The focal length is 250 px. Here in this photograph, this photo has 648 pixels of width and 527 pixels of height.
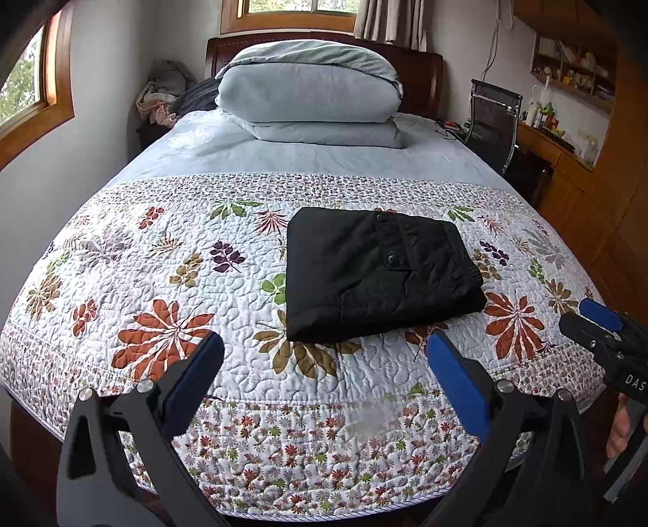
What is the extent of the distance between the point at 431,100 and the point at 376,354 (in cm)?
209.2

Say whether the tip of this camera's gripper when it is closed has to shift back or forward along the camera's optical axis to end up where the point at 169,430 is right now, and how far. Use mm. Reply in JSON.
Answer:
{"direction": "back", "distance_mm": 75}

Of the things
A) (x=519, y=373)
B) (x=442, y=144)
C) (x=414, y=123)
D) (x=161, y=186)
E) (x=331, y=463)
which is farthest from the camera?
(x=414, y=123)

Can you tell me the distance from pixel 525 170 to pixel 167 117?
2.545 metres

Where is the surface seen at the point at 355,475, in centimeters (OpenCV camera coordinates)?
(3.5, 24.3, 20.9)

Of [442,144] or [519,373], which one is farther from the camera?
[442,144]

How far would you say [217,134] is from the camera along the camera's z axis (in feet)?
2.940

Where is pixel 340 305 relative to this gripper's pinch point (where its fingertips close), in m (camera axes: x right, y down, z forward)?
(0.018, 0.014, 0.171)

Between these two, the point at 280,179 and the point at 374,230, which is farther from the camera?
the point at 280,179

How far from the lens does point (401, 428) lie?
0.252 meters

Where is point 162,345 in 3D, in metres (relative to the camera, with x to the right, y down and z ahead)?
(-0.241, 0.117, 0.292)

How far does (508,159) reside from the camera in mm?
1081

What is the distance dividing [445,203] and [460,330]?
0.447 m

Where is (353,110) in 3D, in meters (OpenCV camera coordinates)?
(0.110, -0.611, 0.834)

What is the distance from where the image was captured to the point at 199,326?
1.083ft

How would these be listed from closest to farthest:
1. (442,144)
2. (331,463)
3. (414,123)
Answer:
(331,463) < (442,144) < (414,123)

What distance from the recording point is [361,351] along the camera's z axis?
33.0 centimetres

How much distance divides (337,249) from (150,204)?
1.870ft

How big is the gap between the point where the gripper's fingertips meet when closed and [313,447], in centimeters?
20.5

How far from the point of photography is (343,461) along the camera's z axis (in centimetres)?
22.1

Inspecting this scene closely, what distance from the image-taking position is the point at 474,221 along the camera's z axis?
1.980 feet

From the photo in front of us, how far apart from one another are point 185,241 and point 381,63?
1024 mm

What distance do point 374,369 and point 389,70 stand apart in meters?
1.096

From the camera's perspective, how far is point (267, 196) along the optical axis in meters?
0.621

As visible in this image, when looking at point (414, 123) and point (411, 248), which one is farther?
point (414, 123)

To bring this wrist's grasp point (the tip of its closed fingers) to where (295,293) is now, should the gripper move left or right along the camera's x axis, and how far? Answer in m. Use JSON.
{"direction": "left", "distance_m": 0.041}

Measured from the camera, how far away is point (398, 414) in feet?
0.869
